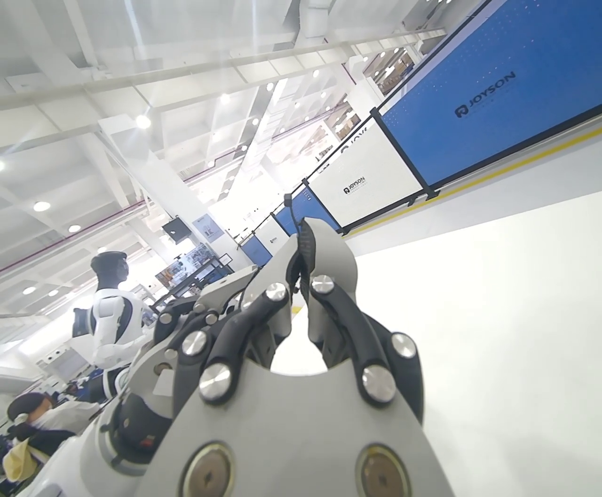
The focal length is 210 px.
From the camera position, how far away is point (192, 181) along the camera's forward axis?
486.2 centimetres

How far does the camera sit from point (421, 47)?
18.557 feet

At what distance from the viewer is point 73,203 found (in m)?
3.46

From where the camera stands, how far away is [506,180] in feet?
5.47

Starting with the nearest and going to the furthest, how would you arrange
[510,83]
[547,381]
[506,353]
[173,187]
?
[547,381], [506,353], [510,83], [173,187]

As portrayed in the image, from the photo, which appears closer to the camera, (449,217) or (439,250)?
(439,250)

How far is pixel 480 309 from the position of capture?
0.27m

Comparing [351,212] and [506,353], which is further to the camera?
[351,212]

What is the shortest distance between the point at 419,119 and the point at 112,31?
139.38 inches

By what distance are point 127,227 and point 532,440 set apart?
19.791ft

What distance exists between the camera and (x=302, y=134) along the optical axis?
6035 mm

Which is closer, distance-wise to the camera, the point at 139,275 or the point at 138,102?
the point at 138,102

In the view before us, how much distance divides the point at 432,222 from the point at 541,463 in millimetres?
2016

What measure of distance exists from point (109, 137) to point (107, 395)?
3.06 m

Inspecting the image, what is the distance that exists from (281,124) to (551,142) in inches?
206.62

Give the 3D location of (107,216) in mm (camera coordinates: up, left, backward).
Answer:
(342, 4071, -4123)

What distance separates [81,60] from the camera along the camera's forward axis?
7.712 ft

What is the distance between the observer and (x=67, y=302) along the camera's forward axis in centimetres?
405.9

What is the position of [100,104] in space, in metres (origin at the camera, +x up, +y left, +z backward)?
(1.647, 2.727, -2.663)

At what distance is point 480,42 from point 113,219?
19.192 ft

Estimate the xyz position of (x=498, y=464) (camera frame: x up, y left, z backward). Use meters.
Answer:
(-0.178, -0.142, -0.161)

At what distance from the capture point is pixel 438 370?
24.6 cm

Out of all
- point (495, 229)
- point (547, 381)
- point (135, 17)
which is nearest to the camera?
point (547, 381)
